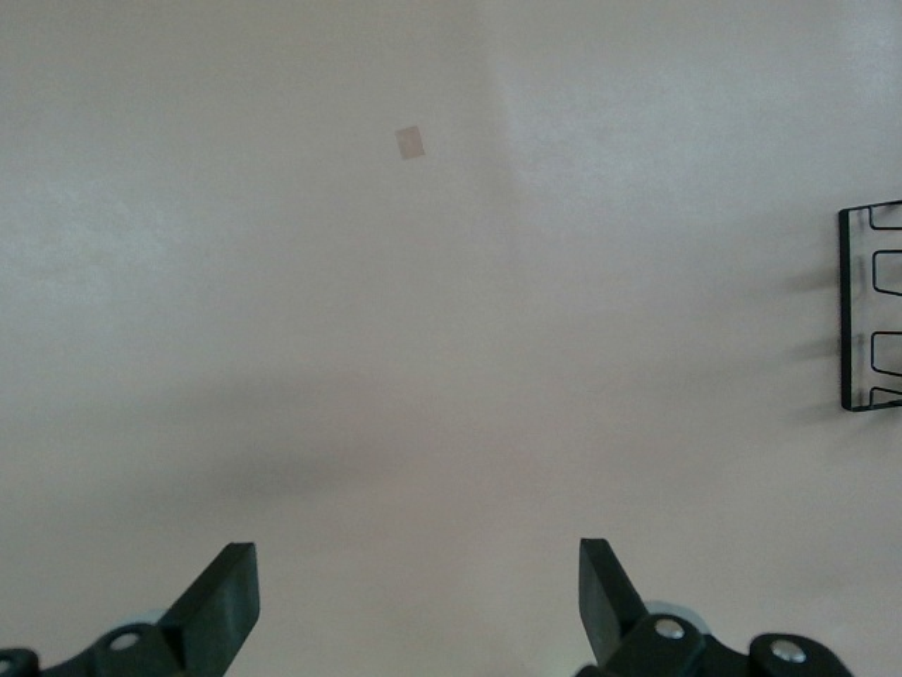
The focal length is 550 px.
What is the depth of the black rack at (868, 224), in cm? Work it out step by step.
Actual span ≈ 22.9 cm
Edge pixels: (870, 205), (870, 409)
Apparent span = 409 - 205 = 204 px
Distance = focal length · actual span / apparent span = 550 · 22.9 / 204 = 61.7 cm
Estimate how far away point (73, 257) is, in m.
0.552
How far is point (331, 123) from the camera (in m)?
0.544
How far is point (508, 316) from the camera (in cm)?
58.4
